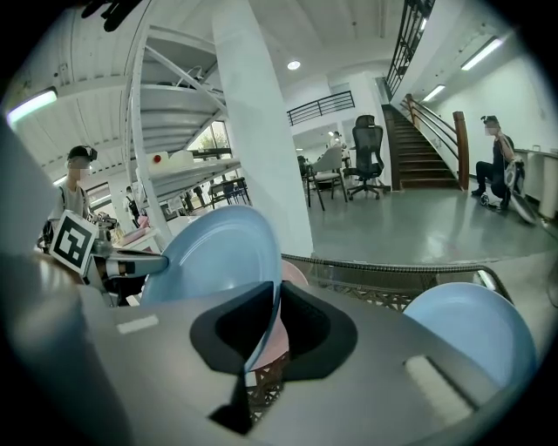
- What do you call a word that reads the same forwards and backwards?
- A palindrome
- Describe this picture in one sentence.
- A black-tipped gripper holds a light blue plate over a dark rack in a large white room with a staircase, chairs and two people in the background.
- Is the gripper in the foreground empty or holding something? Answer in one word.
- Holding
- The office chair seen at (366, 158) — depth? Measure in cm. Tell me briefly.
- 151.6 cm, roughly.
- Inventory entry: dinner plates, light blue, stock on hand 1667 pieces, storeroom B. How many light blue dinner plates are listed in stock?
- 1667 pieces
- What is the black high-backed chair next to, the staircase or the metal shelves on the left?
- The black high-backed chair is next to the staircase.
